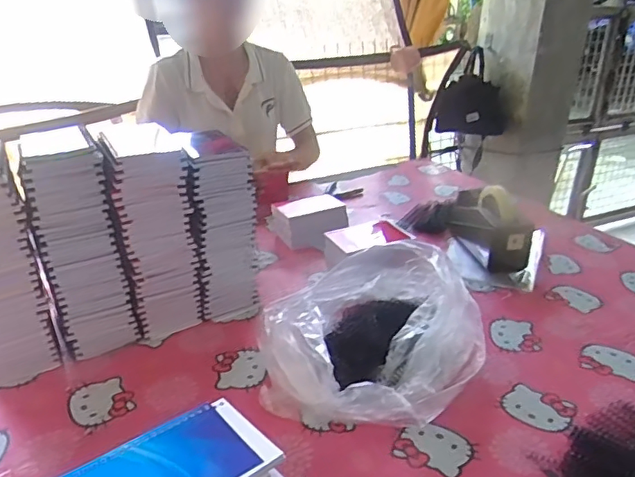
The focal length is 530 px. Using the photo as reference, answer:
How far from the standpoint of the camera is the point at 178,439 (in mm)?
397

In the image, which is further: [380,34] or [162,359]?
[380,34]

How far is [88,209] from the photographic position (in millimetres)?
679

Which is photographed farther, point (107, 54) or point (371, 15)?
point (371, 15)

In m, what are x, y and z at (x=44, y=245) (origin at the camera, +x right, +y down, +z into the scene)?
(-0.341, 0.008, 0.667)

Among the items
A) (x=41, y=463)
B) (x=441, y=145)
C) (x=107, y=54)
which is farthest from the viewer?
(x=441, y=145)

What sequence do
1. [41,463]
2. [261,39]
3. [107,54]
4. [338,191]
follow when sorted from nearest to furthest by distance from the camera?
[41,463]
[338,191]
[107,54]
[261,39]

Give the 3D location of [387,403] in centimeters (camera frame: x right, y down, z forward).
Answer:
(7.8, 18.2, 59.1)

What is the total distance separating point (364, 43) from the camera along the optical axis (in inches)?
82.85

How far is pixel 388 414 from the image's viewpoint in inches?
23.18

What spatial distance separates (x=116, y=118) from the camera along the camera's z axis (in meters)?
1.691

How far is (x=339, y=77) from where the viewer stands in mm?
2060

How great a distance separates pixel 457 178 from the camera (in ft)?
4.899

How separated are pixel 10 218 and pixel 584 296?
2.820 feet

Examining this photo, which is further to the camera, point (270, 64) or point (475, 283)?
point (270, 64)

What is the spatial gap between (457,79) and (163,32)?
1.224 metres

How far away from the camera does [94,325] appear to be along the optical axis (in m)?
0.737

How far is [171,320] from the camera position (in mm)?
794

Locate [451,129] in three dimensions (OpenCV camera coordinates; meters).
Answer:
(0.588, -0.479, 2.340)

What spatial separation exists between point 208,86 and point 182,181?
2.385ft

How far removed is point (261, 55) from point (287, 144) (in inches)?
9.98

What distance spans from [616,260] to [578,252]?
3.16 inches

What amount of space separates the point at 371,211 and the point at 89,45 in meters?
1.075
